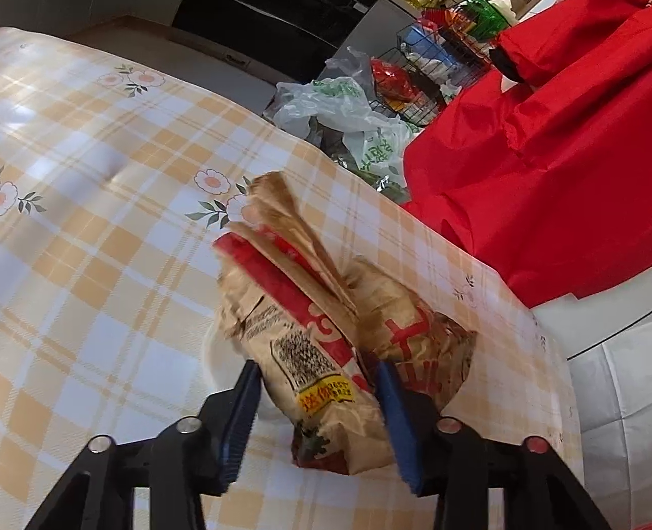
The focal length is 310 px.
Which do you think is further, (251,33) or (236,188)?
(251,33)

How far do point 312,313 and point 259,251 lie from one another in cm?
3.2

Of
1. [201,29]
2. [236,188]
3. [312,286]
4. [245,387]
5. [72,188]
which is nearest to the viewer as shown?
[245,387]

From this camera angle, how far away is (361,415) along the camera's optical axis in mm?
102

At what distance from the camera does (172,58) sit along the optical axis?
1144 mm

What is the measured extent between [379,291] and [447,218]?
30.2cm

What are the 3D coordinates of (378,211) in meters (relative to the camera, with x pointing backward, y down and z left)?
(-0.312, -0.054, -0.053)

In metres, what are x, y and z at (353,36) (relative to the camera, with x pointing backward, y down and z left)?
(-1.232, -1.123, -0.140)

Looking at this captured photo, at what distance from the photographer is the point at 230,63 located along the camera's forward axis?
139.2 centimetres

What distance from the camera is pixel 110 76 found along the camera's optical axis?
0.206 meters

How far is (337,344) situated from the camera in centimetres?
11.0

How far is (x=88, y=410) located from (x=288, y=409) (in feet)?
0.294

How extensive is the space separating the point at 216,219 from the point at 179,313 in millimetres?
71

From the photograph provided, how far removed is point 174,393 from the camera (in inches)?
4.85

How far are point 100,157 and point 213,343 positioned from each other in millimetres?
149

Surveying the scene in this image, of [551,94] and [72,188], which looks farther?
[551,94]

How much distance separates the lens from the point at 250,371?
10.7 centimetres

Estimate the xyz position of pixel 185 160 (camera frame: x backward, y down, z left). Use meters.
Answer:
(-0.204, -0.078, 0.102)

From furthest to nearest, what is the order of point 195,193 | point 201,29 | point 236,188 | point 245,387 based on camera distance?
point 201,29
point 236,188
point 195,193
point 245,387

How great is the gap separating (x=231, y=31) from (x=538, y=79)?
158.5 cm

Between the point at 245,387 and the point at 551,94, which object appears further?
the point at 551,94

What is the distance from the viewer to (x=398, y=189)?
81.7 cm

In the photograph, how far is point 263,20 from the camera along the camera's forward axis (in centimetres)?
120.9
